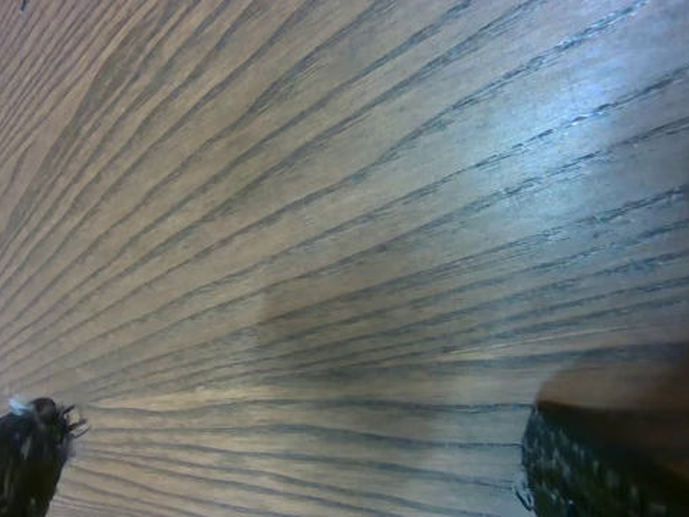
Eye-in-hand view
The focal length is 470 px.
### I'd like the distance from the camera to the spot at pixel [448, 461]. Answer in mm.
Around 113 millimeters

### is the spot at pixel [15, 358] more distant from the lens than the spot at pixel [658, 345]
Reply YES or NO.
YES

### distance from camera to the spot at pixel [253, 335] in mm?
Around 140 millimeters

